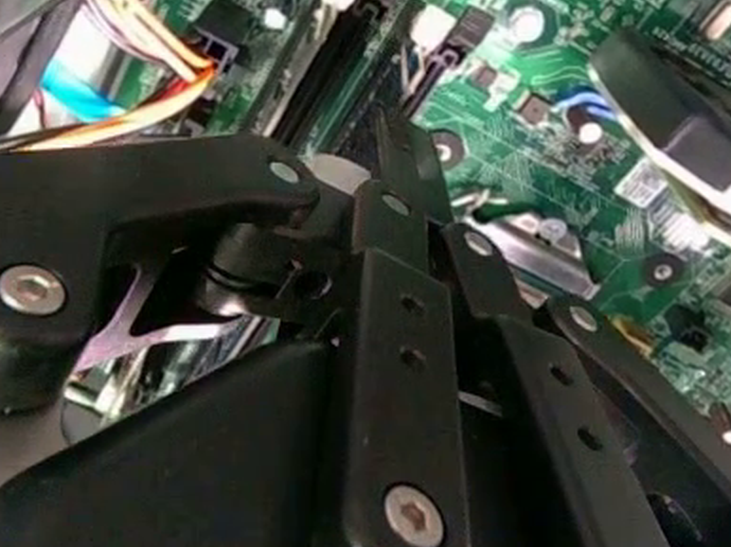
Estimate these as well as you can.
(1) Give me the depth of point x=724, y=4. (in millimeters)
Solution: 169 mm
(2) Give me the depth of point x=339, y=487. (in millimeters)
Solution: 68 mm
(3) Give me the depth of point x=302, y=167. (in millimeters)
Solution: 124 mm
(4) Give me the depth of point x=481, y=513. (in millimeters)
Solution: 83 mm
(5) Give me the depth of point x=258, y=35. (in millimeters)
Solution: 176 mm
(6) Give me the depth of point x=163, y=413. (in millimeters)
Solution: 73 mm
